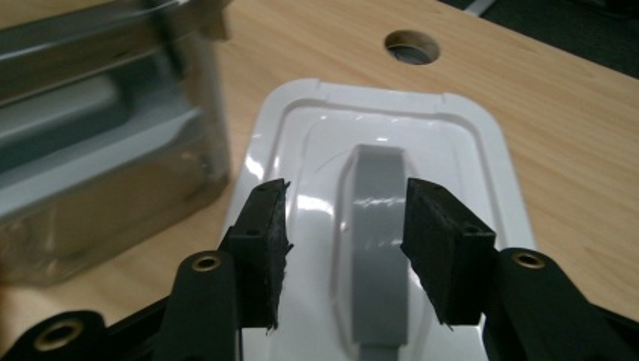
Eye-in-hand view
The actual distance between the spot at x=379, y=177 and the lid at x=466, y=159 is close to 9.3 cm.
Looking through the camera, the spot at x=314, y=201 is about 19.1 cm away.
The spot at x=379, y=177 lies at roughly 15.8 cm from the camera.
As the crow flies, the grey handle at x=373, y=249 to the spot at x=310, y=262 is 4.3 cm.
The distance from the camera to the spot at x=310, y=262 comes out to 17.1 cm.
Between the lid at x=466, y=159 and the grey handle at x=373, y=249, the nearer to the camera turns out to be the grey handle.
